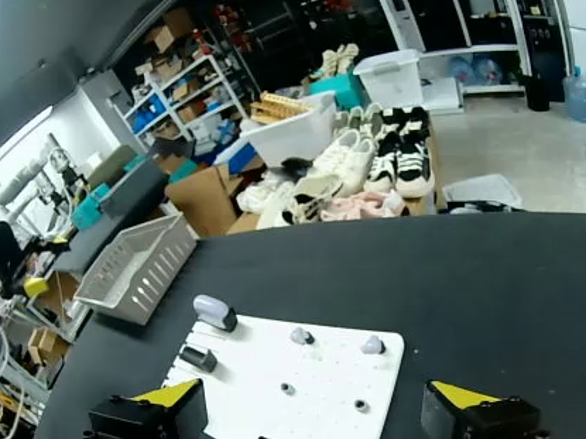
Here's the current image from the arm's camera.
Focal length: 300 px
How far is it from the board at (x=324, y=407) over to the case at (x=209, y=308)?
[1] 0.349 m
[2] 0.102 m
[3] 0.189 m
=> 3
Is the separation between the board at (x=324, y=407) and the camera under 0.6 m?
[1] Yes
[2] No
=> 1
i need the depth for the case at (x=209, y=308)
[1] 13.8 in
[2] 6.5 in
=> 1
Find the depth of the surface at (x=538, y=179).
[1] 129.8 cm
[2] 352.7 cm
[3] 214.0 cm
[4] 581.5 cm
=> 1
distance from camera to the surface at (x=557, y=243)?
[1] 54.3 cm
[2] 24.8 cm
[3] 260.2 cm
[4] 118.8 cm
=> 2
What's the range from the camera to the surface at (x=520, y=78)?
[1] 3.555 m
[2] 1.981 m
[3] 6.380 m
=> 2
